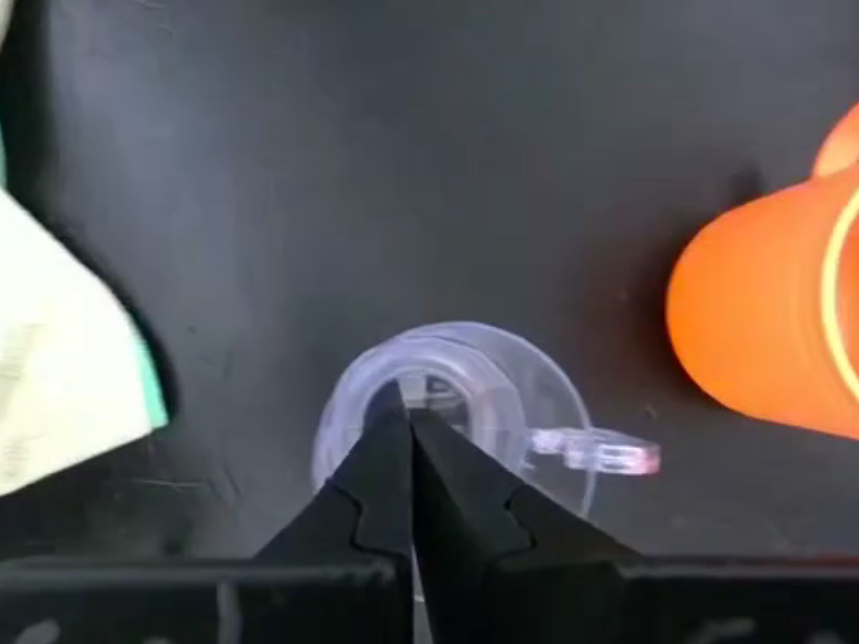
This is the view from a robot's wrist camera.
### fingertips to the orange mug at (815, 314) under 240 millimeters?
Yep

